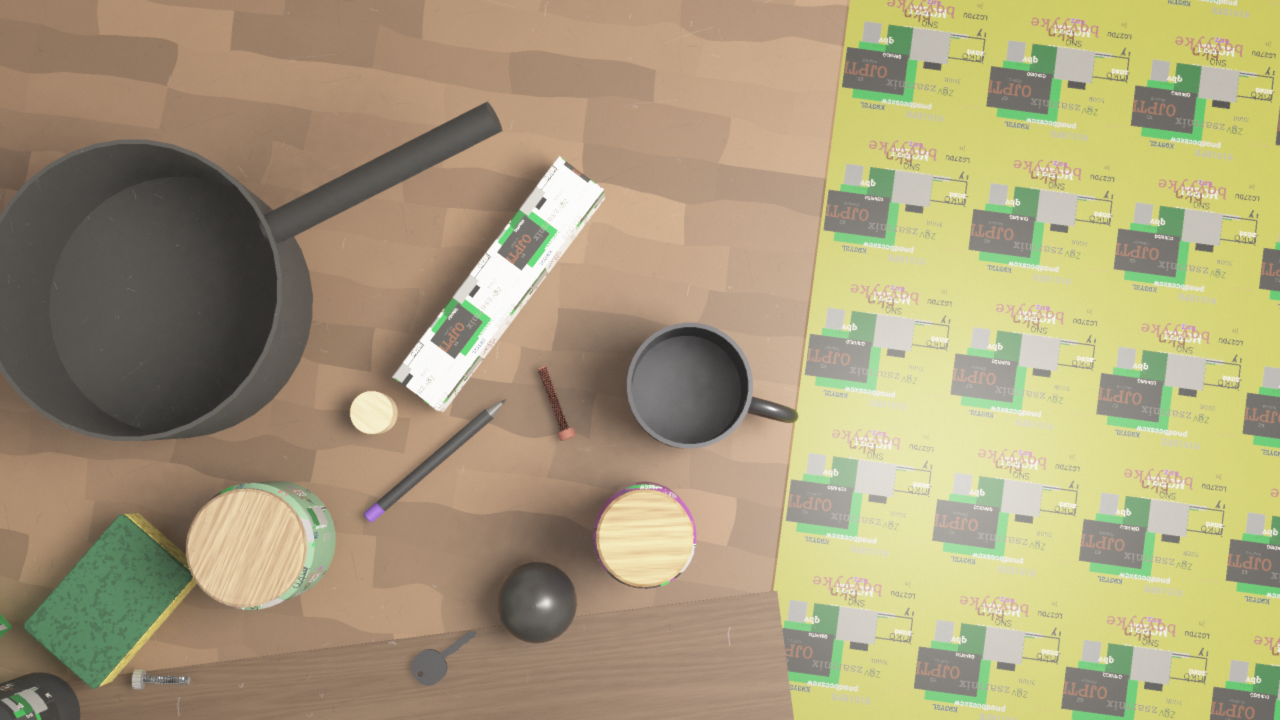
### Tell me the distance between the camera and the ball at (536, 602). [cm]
~110.8 cm

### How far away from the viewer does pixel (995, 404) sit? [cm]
~211.1 cm

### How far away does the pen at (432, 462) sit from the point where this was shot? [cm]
~116.2 cm

